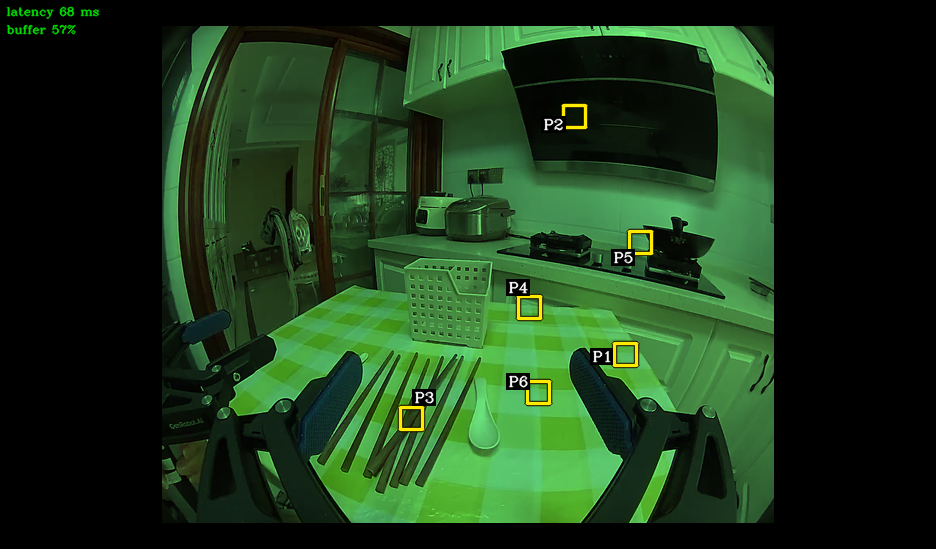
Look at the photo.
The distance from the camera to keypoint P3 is 26.9 centimeters.
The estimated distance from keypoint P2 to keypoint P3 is 114.9 centimeters.
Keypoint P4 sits 64.1 centimeters from the camera.
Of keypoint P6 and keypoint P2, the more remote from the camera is keypoint P2.
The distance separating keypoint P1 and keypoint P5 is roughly 81.4 centimeters.
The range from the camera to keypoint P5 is 96.5 centimeters.
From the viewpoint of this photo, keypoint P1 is 40.3 centimeters away.
